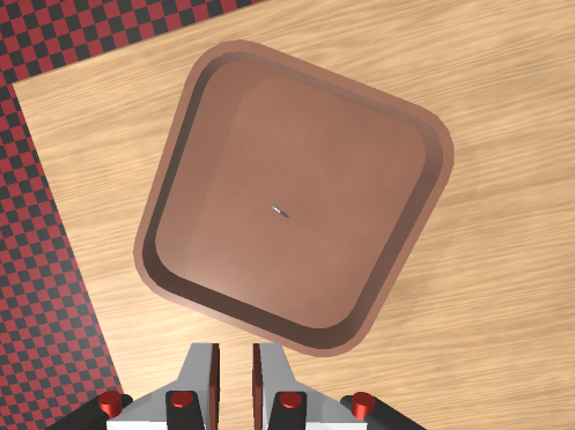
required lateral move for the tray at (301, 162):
right
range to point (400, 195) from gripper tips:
0.305 m
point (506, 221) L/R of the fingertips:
right
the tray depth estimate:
0.377 m
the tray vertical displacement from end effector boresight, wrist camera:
0.013 m up
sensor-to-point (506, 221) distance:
0.374 m
